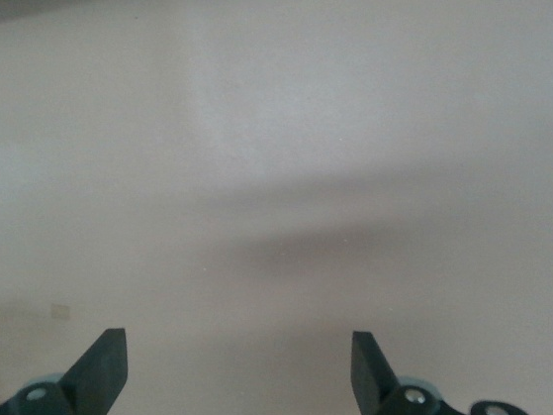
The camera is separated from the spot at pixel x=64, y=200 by 54.8 cm.
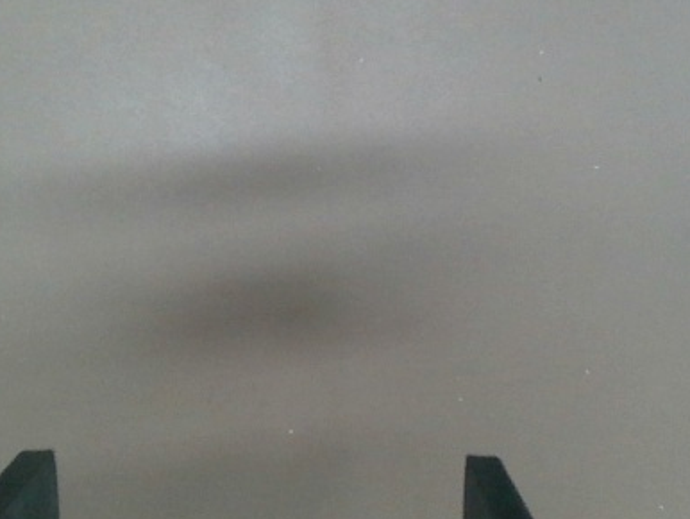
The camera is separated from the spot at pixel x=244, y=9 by 41.1 cm.
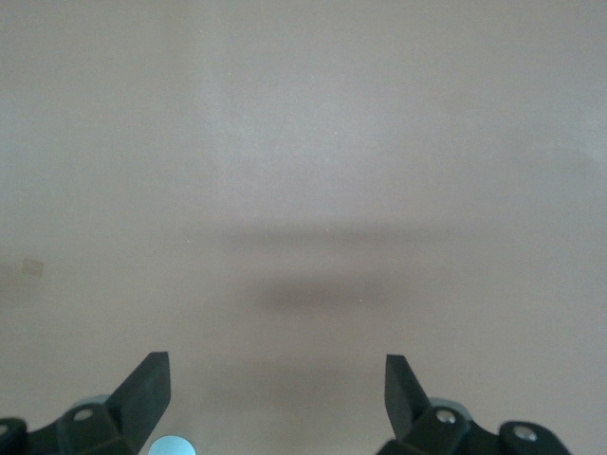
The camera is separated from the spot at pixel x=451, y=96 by 51.2 cm.
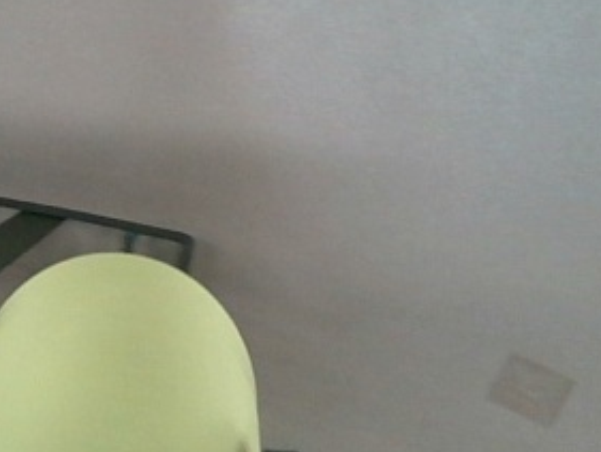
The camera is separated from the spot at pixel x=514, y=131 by 35.2 cm.
